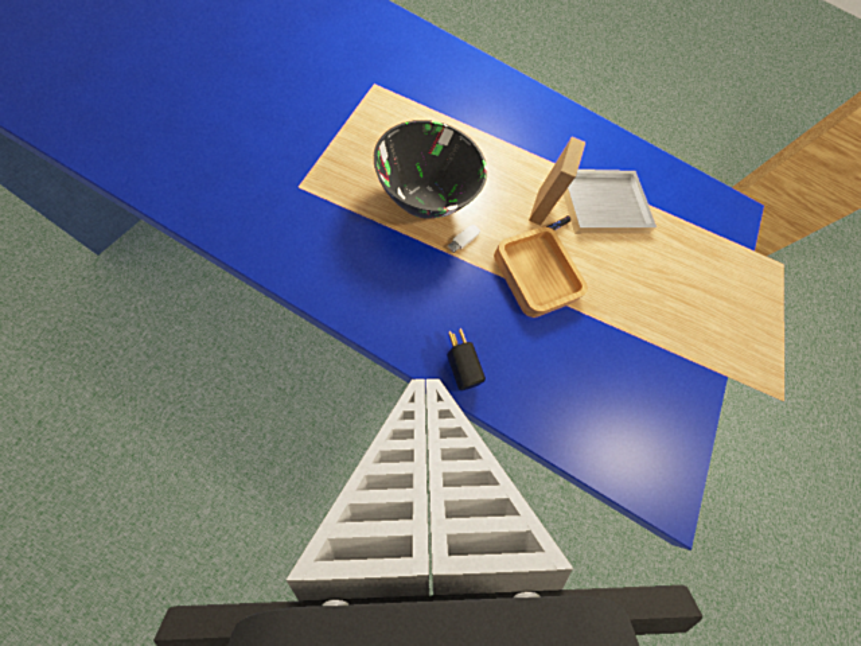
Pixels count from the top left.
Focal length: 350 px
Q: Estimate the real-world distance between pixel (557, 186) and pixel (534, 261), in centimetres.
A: Around 9cm.
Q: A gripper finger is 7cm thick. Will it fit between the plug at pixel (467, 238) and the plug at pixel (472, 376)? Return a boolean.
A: True
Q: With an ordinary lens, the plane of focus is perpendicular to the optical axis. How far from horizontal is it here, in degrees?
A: Around 22 degrees.
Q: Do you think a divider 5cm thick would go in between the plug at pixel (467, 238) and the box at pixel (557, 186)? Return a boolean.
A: True
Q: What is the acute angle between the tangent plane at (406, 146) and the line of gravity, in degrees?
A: Around 29 degrees.
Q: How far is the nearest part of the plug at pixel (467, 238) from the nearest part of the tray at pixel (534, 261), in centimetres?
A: Around 3cm.
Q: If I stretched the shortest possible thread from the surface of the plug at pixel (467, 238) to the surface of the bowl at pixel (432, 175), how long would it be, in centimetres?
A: Around 3cm.
